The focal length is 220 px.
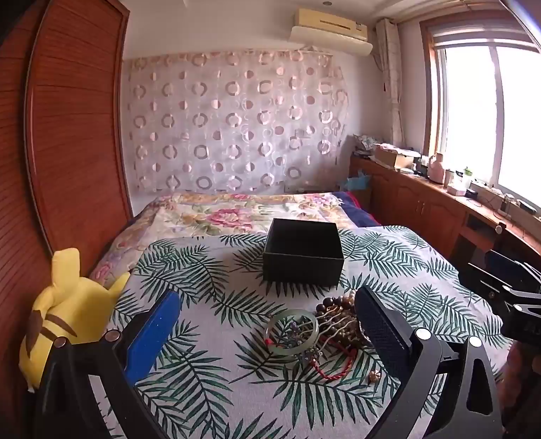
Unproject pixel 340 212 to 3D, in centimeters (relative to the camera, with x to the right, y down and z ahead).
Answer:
(44.8, -4.6, 134.2)

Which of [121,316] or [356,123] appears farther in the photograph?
[356,123]

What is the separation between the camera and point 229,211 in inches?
52.42

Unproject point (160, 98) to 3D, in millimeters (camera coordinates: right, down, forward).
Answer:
(-1061, -1201, 1683)

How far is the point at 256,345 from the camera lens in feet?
0.784

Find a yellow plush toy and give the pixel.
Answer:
[64, 316]

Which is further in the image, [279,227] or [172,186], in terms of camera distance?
[172,186]

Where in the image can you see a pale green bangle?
(292, 332)

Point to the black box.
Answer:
(303, 256)

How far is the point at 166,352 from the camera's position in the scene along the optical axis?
0.702 feet

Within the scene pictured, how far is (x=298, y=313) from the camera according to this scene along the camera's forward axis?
0.884 ft

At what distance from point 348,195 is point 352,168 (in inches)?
31.21

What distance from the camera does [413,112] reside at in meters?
1.618

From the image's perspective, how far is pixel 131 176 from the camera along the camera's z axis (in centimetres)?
193.5

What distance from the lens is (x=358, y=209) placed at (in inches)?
54.22

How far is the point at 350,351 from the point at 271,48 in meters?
2.357

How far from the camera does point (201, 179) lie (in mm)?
2112

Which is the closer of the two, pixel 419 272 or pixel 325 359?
pixel 325 359

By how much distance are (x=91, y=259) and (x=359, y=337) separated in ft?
3.523

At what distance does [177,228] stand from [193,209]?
275 mm
